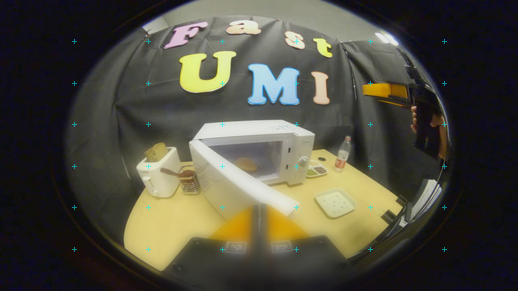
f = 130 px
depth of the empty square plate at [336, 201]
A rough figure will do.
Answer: 422 mm.
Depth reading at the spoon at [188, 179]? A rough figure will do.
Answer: 456 mm.
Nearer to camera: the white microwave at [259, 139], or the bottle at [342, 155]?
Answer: The white microwave.
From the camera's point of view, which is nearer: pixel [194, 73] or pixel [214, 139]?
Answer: Pixel [214, 139].
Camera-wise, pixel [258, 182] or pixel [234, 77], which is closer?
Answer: Pixel [258, 182].
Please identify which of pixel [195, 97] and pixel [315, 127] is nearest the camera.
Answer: Pixel [195, 97].
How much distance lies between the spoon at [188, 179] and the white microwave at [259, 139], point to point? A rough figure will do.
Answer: 341 mm.
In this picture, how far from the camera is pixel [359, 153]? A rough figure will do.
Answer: 919 mm.
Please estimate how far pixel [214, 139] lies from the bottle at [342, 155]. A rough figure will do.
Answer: 645 mm.
